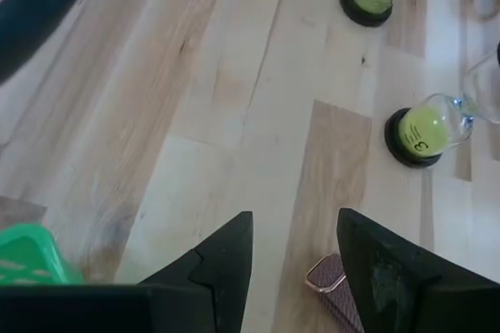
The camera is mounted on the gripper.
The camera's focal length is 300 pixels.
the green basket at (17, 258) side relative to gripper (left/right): left
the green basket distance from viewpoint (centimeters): 10.3
